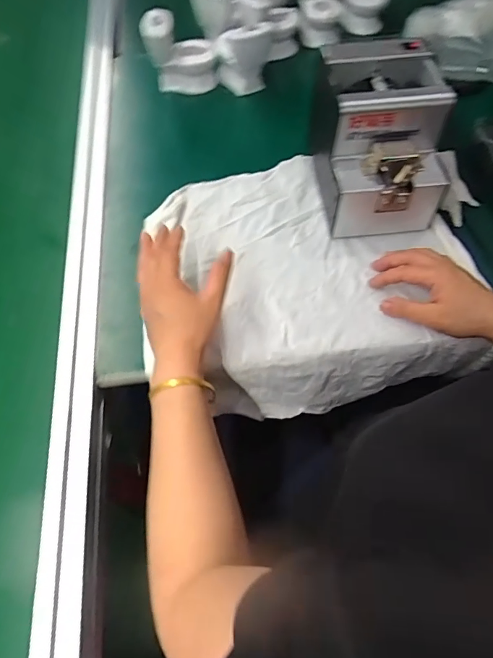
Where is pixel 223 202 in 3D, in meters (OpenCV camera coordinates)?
(-0.031, -0.167, 0.576)

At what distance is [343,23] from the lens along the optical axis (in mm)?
764

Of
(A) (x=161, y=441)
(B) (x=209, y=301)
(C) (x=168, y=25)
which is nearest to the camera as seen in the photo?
(A) (x=161, y=441)

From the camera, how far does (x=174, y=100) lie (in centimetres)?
76.8

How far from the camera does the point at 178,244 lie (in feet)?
1.491

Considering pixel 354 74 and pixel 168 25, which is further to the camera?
pixel 168 25

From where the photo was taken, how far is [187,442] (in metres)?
0.385

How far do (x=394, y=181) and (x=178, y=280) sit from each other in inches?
10.68

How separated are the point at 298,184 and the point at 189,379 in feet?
1.086

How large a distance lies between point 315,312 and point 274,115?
1.500ft

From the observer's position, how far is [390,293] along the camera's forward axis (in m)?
0.503

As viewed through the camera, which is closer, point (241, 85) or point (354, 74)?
point (354, 74)

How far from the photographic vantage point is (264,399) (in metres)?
0.527

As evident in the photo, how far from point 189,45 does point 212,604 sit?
2.410 feet

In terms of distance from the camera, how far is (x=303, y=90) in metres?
0.738

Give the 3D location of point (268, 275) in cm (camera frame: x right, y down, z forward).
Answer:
(2.6, -6.5, 52.3)

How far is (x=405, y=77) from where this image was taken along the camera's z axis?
0.525m

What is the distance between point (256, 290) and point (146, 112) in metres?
0.471

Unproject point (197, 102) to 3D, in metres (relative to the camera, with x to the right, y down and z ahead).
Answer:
(-0.085, -0.395, 0.759)

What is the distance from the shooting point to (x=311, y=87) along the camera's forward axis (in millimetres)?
734

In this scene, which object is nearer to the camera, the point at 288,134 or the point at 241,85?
the point at 241,85

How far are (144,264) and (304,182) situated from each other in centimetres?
26.8

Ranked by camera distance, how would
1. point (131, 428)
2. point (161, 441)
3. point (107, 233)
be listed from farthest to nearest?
point (131, 428) → point (107, 233) → point (161, 441)
